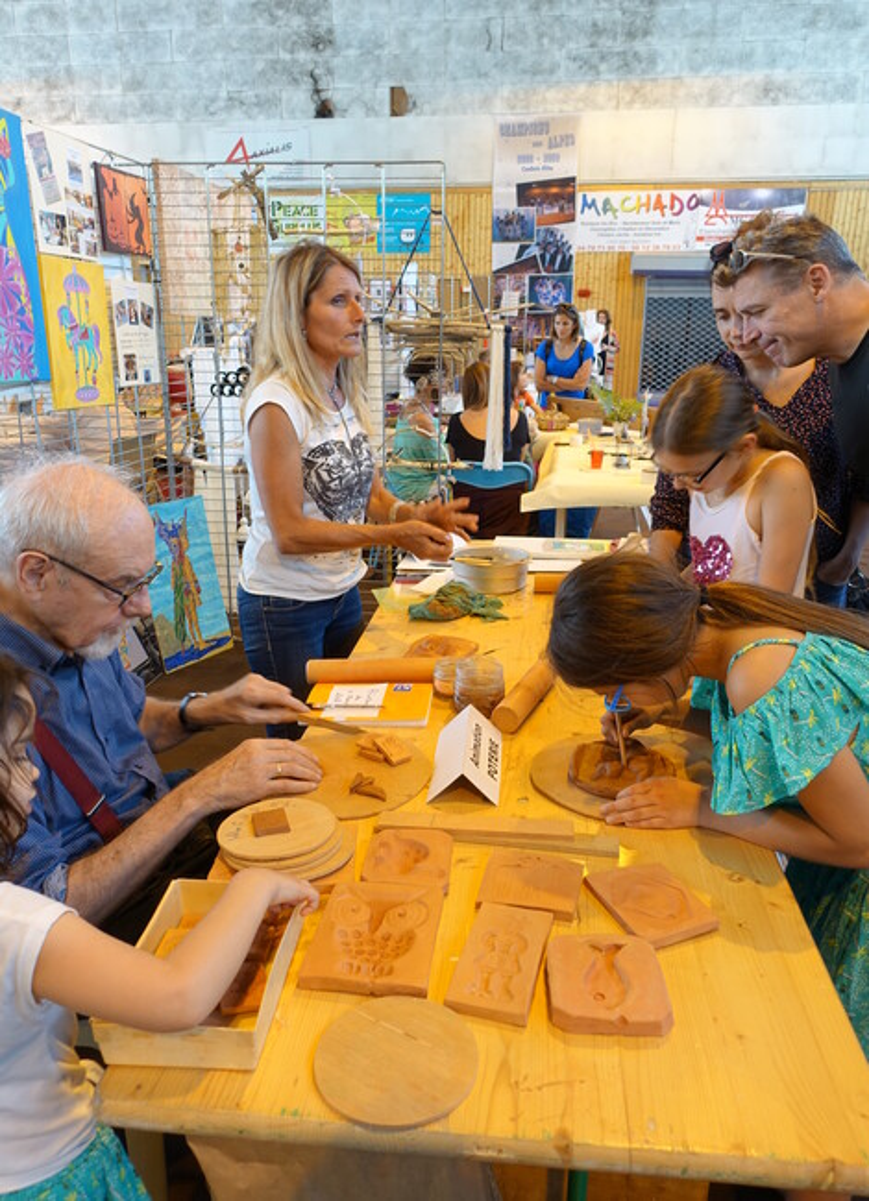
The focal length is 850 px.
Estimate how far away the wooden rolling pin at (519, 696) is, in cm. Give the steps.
Endpoints: (550, 666), (498, 729)
Real span ≈ 16.6 cm
Span in pixels = √((550 − 498)² + (729 − 666)²) = 82 px
Depth = focal length × real span / span in pixels = 850 × 16.6 / 82 = 172.1 cm
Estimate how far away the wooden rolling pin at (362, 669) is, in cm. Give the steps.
Endpoints: (305, 672), (434, 670)
Real span ≈ 28.8 cm
Span in pixels = √((434 − 305)² + (672 − 670)²) = 129 px
Depth = focal length × real span / span in pixels = 850 × 28.8 / 129 = 189.8 cm
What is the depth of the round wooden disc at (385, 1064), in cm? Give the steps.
Endpoints: (312, 1063), (478, 1062)
Real span ≈ 17.7 cm
Span in pixels = √((478 − 312)² + (1063 − 1062)²) = 166 px
Depth = focal length × real span / span in pixels = 850 × 17.7 / 166 = 90.6 cm
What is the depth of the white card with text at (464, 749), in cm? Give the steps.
Endpoints: (469, 705), (428, 802)
Real span ≈ 18.4 cm
Span in pixels = √((469 − 428)² + (802 − 705)²) = 105 px
Depth = focal length × real span / span in pixels = 850 × 18.4 / 105 = 149.0 cm
